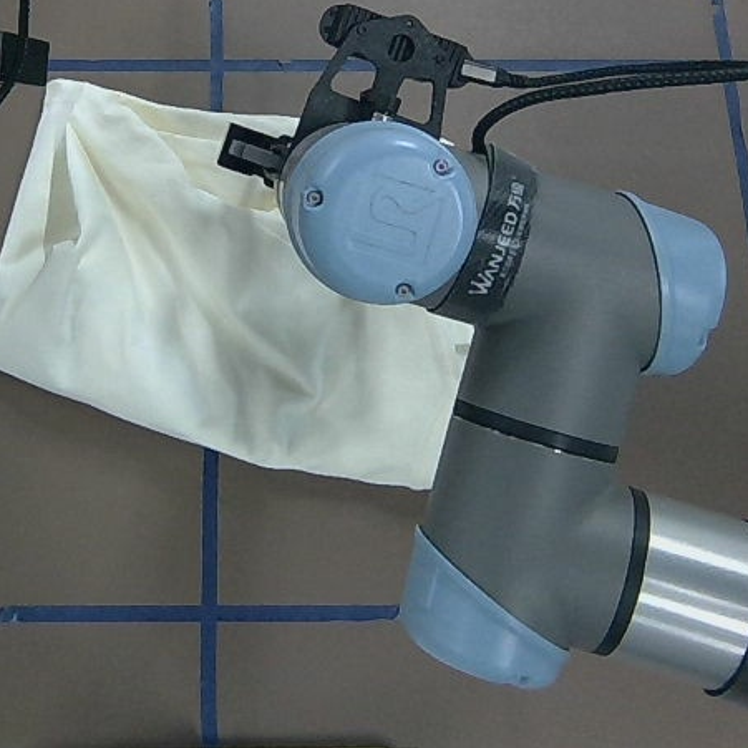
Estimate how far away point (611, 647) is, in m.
0.50
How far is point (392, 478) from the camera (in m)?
0.77
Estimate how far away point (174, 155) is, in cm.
81.3
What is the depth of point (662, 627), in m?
0.49
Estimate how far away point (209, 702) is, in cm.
73.8
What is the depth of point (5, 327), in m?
0.79
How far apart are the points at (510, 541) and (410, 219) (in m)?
0.15
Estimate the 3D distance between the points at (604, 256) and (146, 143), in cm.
38.8
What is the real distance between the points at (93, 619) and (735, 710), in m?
0.41
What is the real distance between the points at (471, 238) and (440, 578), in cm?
15.1
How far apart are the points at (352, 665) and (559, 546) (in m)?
0.30
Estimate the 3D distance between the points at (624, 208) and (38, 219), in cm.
44.9
